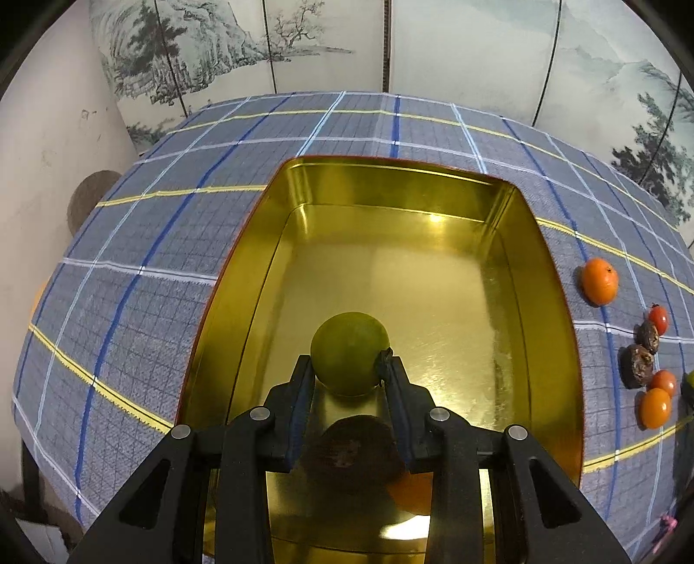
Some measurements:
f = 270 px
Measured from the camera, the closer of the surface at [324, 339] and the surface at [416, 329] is the surface at [324, 339].
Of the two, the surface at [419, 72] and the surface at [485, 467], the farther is the surface at [419, 72].
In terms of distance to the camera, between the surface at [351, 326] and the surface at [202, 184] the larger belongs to the surface at [202, 184].
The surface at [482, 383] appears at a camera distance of 14 centimeters.
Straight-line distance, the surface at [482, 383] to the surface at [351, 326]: 9 centimeters.
